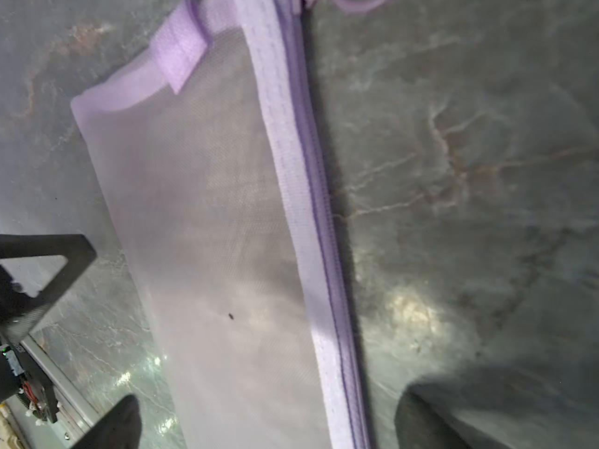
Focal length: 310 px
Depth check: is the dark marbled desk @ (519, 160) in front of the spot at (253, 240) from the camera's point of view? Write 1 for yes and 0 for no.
1
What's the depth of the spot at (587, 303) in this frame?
Somewhere near 0.068 m.
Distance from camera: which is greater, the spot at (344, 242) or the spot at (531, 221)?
Probably the spot at (344, 242).
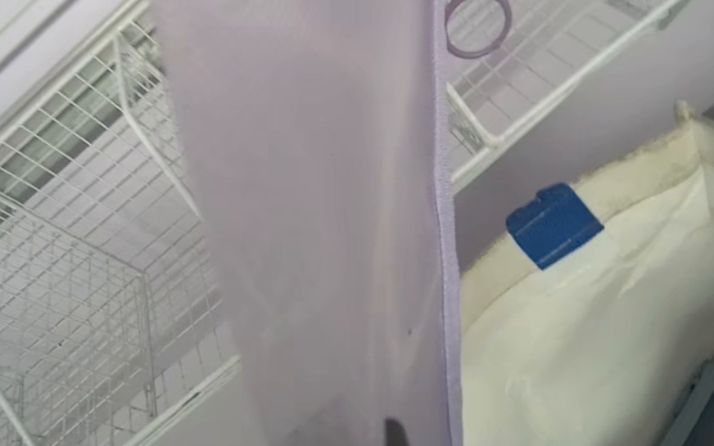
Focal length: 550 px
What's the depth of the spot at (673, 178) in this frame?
Somewhere near 0.263 m.
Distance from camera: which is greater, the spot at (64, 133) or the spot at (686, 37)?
Probably the spot at (686, 37).
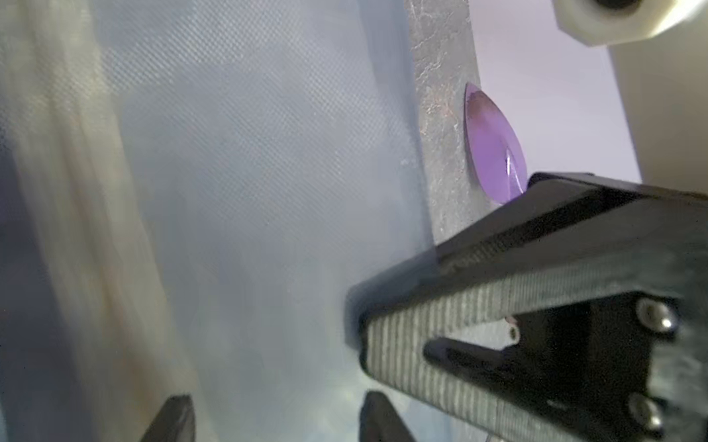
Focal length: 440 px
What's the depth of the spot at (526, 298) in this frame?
Somewhere near 0.113 m.
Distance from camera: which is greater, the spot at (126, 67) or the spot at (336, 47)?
Probably the spot at (336, 47).
